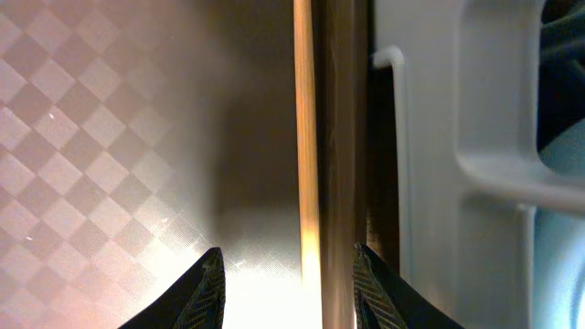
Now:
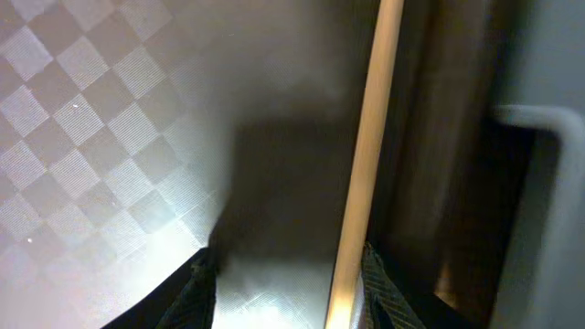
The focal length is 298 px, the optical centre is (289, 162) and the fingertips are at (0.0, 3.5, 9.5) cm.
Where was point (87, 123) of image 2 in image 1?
[64, 128]
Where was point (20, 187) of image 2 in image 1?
[14, 194]
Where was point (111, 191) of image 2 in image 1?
[95, 182]
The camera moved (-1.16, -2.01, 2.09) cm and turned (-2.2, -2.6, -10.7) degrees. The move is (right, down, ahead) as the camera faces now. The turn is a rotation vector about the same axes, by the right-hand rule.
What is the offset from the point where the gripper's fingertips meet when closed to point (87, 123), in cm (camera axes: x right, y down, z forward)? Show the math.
Same point in image 1: (64, 128)
Lens distortion: small
Without the rotation = (64, 128) rotated by (2.2, 2.6, 10.7) degrees = (94, 79)
Disparity in y = 79 - 123 = -44 px
Pixels from centre = 79 - 162 = -83 px
Depth = (focal length * move down - pixels from centre * move ahead) / disparity = (298 * (-2.01) - (-83) * 2.09) / (-44) = (-598.98 - (-173.47)) / (-44) = -425.51 / (-44) = 9.7 cm
Right of the camera = (x - centre x) * depth / focal length = (87 - 289) * 9.7 / 298 = -6.6 cm
Down from the camera = (y - centre y) * depth / focal length = (123 - 162) * 9.7 / 298 = -1.3 cm
From the fingertips = (right, down, depth) - fingertips = (-6.6, -1.3, 9.7) - (0.0, 3.5, 9.5) = (-6.6, -4.8, 0.2) cm
Would the fingertips close on that exact spot? no
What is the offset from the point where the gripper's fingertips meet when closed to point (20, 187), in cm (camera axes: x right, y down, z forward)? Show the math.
Same point in image 1: (14, 194)
Lens distortion: small
Without the rotation = (14, 194) rotated by (2.2, 2.6, 10.7) degrees = (38, 133)
Disparity in y = 133 - 187 = -54 px
Pixels from centre = 133 - 162 = -29 px
Depth = (focal length * move down - pixels from centre * move ahead) / disparity = (298 * (-2.01) - (-29) * 2.09) / (-54) = (-598.98 - (-60.61)) / (-54) = -538.37 / (-54) = 10.0 cm
Right of the camera = (x - centre x) * depth / focal length = (20 - 289) * 10.0 / 298 = -9.0 cm
Down from the camera = (y - centre y) * depth / focal length = (187 - 162) * 10.0 / 298 = 0.8 cm
From the fingertips = (right, down, depth) - fingertips = (-9.0, 0.8, 10.0) - (0.0, 3.5, 9.5) = (-9.0, -2.7, 0.5) cm
Would the fingertips close on that exact spot? no
